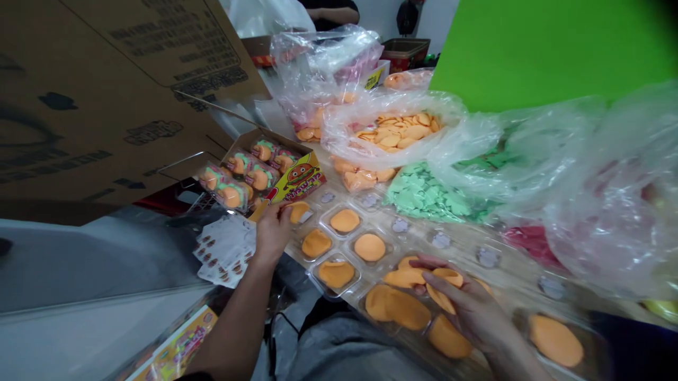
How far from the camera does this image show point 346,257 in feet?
1.052

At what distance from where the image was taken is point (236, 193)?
317mm

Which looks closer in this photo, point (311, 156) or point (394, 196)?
point (311, 156)

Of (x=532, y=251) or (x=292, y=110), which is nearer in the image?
(x=532, y=251)

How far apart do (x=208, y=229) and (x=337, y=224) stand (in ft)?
2.368

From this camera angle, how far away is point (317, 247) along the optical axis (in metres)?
0.344

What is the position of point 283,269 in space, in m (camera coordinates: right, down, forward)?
(-0.332, 0.600, 0.935)

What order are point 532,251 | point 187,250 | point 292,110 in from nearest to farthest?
point 532,251 < point 292,110 < point 187,250

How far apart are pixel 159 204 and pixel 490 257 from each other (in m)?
1.623

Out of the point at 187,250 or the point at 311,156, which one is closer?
the point at 311,156

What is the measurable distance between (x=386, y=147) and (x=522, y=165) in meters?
0.274

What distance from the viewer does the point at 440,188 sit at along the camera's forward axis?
0.351 metres

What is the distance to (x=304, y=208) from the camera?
1.168 feet

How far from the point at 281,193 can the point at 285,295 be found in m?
0.888

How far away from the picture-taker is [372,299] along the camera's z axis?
0.909 feet

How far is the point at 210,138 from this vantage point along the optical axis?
461 millimetres

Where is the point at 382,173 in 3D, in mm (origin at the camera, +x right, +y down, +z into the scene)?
(101, -53, 422)

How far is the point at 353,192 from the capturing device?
396mm

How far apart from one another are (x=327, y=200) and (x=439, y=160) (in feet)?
0.896

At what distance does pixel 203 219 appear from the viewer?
98.0 cm

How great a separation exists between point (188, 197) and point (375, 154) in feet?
5.057

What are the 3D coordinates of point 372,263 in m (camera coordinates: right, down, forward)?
(0.058, 0.189, 0.319)

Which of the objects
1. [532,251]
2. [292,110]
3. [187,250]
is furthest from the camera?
[187,250]
